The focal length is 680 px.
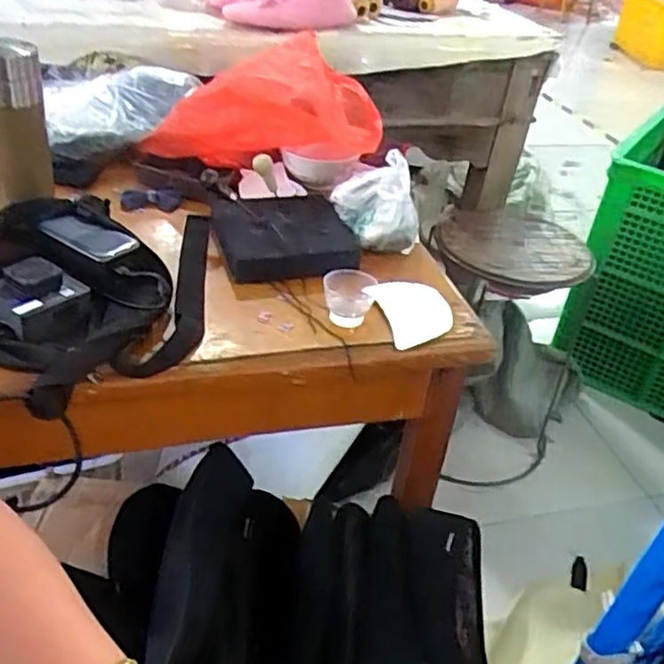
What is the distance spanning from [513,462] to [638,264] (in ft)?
1.61

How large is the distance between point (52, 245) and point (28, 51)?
22.9 centimetres

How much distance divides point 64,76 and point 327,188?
448mm

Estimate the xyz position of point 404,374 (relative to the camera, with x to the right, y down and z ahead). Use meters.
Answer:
(0.075, 0.044, 0.708)

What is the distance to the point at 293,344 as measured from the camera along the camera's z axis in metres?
0.69

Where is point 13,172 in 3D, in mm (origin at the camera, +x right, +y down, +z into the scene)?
(-386, -194, 829)

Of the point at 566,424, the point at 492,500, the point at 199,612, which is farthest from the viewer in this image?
the point at 566,424

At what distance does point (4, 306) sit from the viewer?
63.6cm

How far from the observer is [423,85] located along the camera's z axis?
1287 mm

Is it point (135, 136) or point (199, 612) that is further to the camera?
point (135, 136)

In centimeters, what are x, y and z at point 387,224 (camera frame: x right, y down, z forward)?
(6.6, -12.8, 81.7)

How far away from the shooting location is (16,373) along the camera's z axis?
0.61 metres

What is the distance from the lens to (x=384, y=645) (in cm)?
66.4

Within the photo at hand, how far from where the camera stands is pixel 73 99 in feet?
3.30

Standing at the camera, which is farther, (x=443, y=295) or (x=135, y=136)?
(x=135, y=136)

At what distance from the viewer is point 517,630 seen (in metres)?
1.02

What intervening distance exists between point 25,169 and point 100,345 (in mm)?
336

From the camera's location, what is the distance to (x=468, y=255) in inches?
45.34

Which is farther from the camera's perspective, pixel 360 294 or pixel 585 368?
pixel 585 368

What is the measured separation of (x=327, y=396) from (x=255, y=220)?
0.815 feet

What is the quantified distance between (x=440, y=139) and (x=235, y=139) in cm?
57.2

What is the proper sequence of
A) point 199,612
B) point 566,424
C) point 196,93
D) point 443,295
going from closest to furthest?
point 199,612 → point 443,295 → point 196,93 → point 566,424

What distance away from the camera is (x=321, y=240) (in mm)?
808
